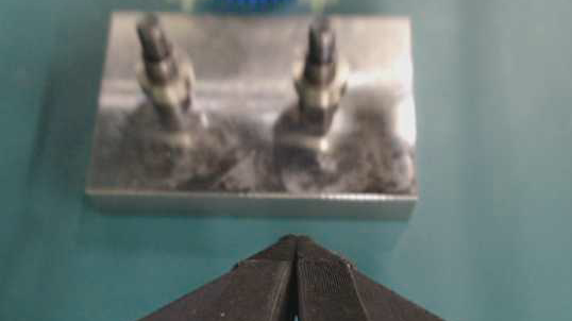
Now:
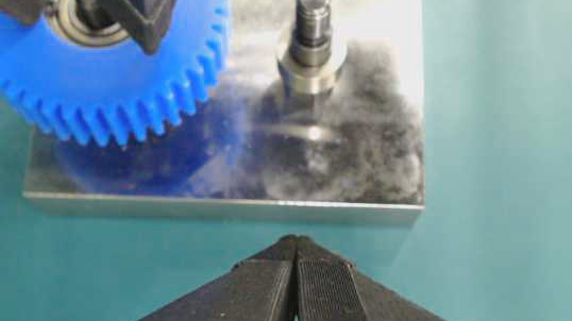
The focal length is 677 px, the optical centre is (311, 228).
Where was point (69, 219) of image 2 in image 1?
[121, 215]
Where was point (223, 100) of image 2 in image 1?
[250, 115]
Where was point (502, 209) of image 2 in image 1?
[484, 203]
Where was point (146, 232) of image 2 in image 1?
[184, 225]
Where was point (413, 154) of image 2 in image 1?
[406, 155]
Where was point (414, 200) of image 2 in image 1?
[408, 192]
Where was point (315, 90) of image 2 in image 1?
[324, 104]
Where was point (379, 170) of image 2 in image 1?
[378, 169]
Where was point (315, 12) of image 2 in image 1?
[323, 36]
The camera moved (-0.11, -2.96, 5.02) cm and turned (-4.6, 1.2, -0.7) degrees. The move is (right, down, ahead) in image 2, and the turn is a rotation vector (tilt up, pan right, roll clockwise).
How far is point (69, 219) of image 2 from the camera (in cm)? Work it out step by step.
Same point in image 1: (121, 215)
Lens distortion: small
Corrected for the turn = (121, 215) rotated by (4.6, -1.2, 0.7) degrees = (105, 158)
Shift in y = 158 - 219 = -61 px
Pixels from centre = 158 - 228 = -70 px
Depth = (focal length * move down - pixels from centre * move ahead) / shift = (677 * (-2.96) - (-70) * 5.02) / (-61) = (-2003.92 - (-351.4)) / (-61) = -1652.52 / (-61) = 27.1 cm
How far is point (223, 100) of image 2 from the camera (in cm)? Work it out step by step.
Same point in image 1: (250, 115)
Lens distortion: small
Corrected for the turn = (250, 115) rotated by (4.6, -1.2, 0.7) degrees = (236, 57)
Shift in y = 57 - 100 = -43 px
Pixels from centre = 57 - 228 = -171 px
Depth = (focal length * move down - pixels from centre * move ahead) / shift = (677 * (-2.96) - (-171) * 5.02) / (-43) = (-2003.92 - (-858.42)) / (-43) = -1145.5 / (-43) = 26.6 cm
